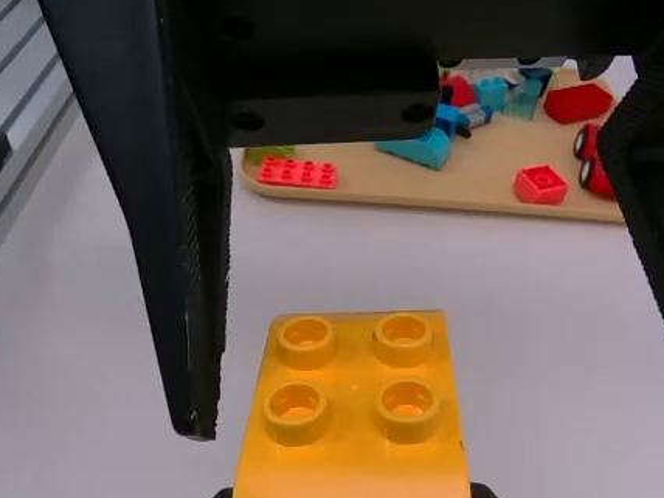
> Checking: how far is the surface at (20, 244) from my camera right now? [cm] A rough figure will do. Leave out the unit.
45
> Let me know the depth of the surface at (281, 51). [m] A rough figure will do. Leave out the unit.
0.13
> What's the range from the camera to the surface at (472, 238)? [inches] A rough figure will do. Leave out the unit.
19
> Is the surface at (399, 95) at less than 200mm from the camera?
yes
